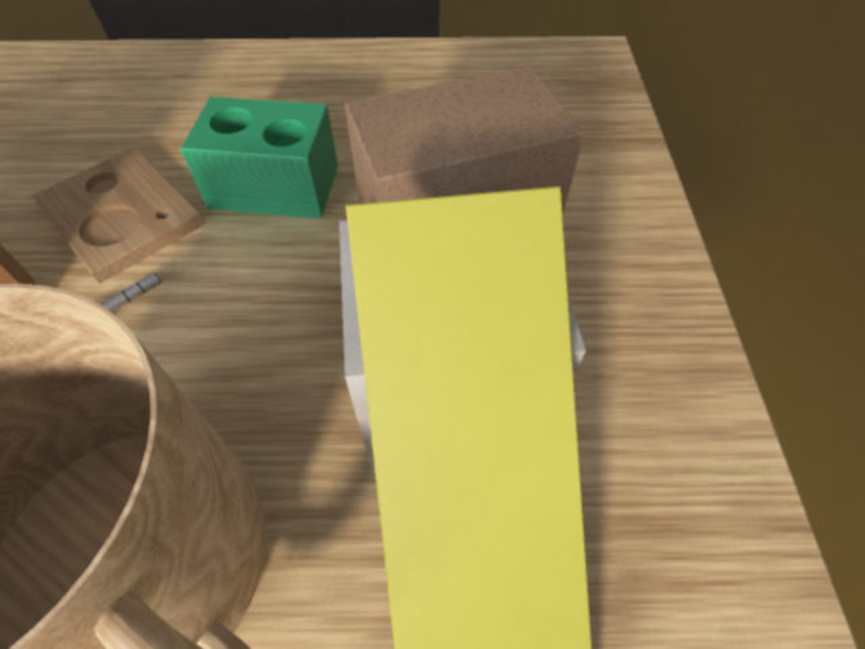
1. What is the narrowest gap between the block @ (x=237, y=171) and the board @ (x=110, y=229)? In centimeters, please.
0.7
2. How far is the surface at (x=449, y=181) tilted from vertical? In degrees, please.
0
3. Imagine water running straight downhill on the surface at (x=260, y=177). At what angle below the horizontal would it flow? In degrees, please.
90
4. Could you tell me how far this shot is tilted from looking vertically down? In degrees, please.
34
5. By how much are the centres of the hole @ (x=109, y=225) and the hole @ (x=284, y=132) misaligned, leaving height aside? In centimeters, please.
9.8
